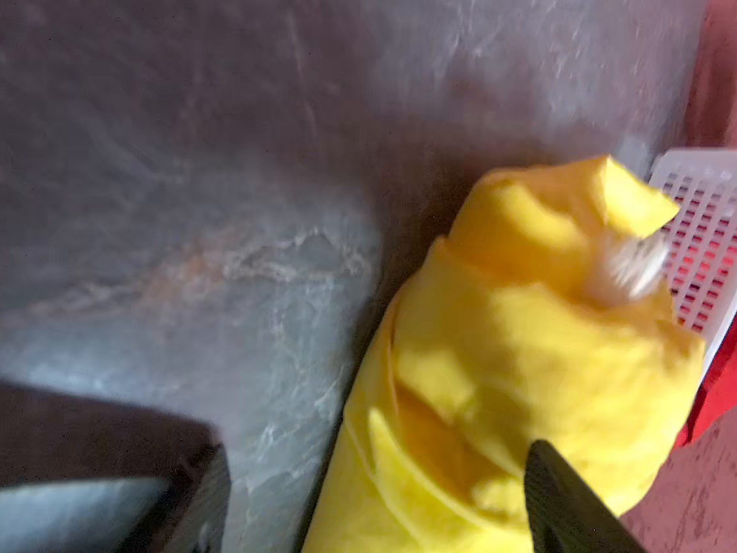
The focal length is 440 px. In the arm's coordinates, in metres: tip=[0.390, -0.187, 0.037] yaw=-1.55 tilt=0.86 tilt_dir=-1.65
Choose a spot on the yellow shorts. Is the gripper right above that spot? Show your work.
Yellow shorts: pixel (519, 344)
Where the gripper would land: (287, 396)
Error right in the image ≈ 0.035 m
Error up in the image ≈ 0.016 m
Image right, in the arm's axes = (cos(yaw), sin(yaw)) = (cos(-1.55), sin(-1.55)) = (0.021, -1.000)
Image up, in the arm's axes = (-sin(yaw), cos(yaw)) = (1.000, 0.021)
Move = error right * image right + error up * image up = 0.035 * (0.021, -1.000) + 0.016 * (1.000, 0.021) = (0.017, -0.035) m
Goal = tip + move = (0.390, -0.187) + (0.017, -0.035) = (0.407, -0.222) m
Distance to move = sqrt(0.017^2 + (-0.035)^2) = 0.039 m
Lined up (within 0.02 m)? 0.039 >= 0.02, so no
